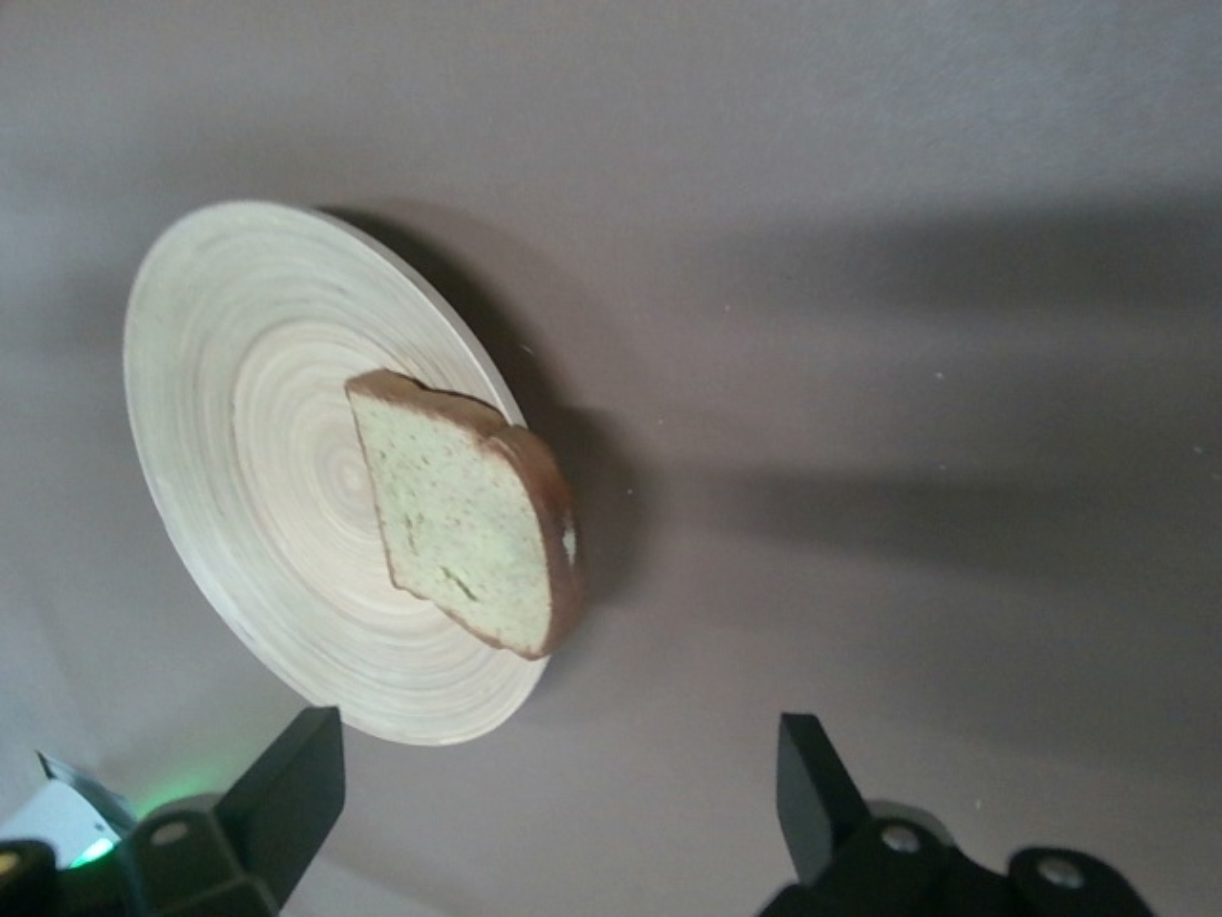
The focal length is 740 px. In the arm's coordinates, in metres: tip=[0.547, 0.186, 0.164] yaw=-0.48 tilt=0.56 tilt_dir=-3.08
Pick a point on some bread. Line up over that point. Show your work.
Bread: at (472, 497)
Going straight down, the gripper lands at: (776, 466)
Error right in the image: about -0.111 m
Error up in the image: about -0.012 m
Image right, in the arm's axes = (cos(yaw), sin(yaw)) = (cos(-0.48), sin(-0.48)) = (0.887, -0.462)
Image up, in the arm's axes = (-sin(yaw), cos(yaw)) = (0.462, 0.887)
Move = error right * image right + error up * image up = -0.111 * (0.887, -0.462) + (-0.012) * (0.462, 0.887) = (-0.104, 0.041) m
Target = tip + move = (0.547, 0.186) + (-0.104, 0.041) = (0.443, 0.227) m
Length of the move = sqrt((-0.104)^2 + 0.041^2) = 0.112 m
Lined up to begin with (within 0.02 m)? 0.112 >= 0.02, so no
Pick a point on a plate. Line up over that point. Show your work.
Plate: at (264, 304)
Going straight down, the gripper lands at: (776, 466)
Error right in the image: about -0.264 m
Error up in the image: about 0.051 m
Image right, in the arm's axes = (cos(yaw), sin(yaw)) = (cos(-0.48), sin(-0.48)) = (0.887, -0.462)
Image up, in the arm's axes = (-sin(yaw), cos(yaw)) = (0.462, 0.887)
Move = error right * image right + error up * image up = -0.264 * (0.887, -0.462) + 0.051 * (0.462, 0.887) = (-0.211, 0.167) m
Target = tip + move = (0.547, 0.186) + (-0.211, 0.167) = (0.336, 0.353) m
Length of the move = sqrt((-0.211)^2 + 0.167^2) = 0.269 m
Lined up to begin with (within 0.02 m)? 0.269 >= 0.02, so no
